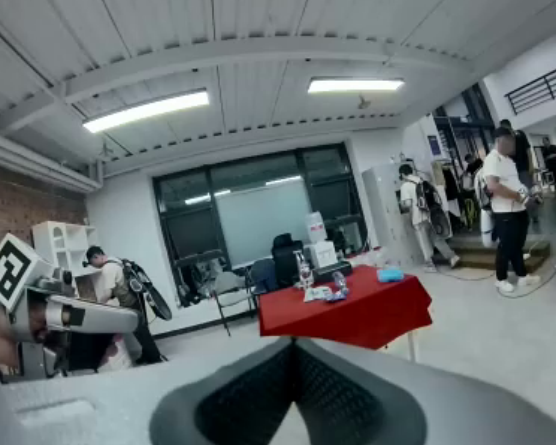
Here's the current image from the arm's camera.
- Could you tell me how far apart the surface at (236,173) and the table @ (347,311) really are? Measure in meters. Round it.
- 3.5 m
